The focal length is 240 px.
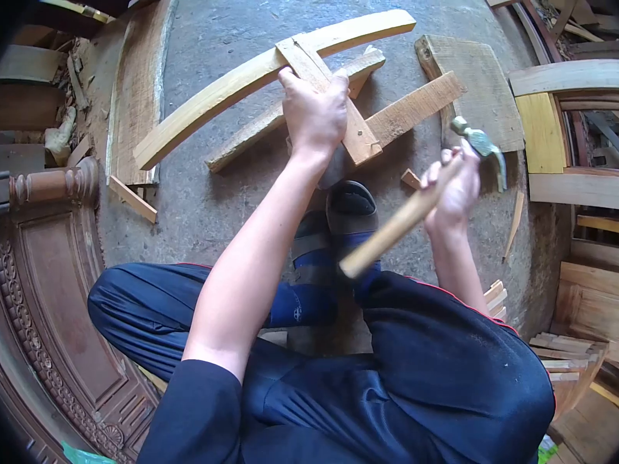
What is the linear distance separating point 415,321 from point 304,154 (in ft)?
0.701

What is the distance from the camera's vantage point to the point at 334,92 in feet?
0.790

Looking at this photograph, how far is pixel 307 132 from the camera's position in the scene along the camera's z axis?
0.807ft

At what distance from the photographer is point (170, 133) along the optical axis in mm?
280

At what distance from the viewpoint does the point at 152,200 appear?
0.515m

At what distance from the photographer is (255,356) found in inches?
15.24

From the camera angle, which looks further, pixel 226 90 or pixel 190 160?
pixel 190 160

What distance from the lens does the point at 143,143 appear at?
280mm

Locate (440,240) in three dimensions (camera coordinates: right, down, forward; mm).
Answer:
(169, 11, 275)

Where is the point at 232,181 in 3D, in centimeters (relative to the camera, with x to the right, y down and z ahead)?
(-17.8, -11.6, 52.1)

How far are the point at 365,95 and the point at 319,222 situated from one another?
32.4cm

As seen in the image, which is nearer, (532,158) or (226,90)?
(226,90)

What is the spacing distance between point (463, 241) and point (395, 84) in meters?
0.449

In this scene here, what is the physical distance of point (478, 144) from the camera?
0.252 m

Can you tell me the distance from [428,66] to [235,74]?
50.7cm

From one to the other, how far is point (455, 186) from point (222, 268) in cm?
28.5

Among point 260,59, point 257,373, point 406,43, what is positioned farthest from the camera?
point 406,43

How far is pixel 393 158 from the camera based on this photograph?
0.515m

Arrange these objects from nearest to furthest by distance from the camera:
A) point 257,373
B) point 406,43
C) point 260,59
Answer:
1. point 260,59
2. point 257,373
3. point 406,43

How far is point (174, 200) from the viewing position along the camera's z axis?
0.521m

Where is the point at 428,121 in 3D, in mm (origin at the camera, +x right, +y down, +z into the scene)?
(294, -280, 497)

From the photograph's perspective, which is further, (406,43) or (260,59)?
(406,43)

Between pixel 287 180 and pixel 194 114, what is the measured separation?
0.181m
